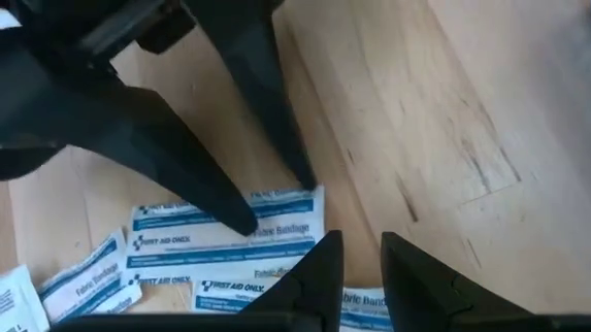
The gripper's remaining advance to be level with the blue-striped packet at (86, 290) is 27 mm.
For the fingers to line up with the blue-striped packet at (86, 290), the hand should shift 121 mm left.
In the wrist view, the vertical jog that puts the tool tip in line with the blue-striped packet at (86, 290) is 41 mm down.
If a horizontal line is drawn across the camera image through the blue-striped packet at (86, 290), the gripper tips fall above it.
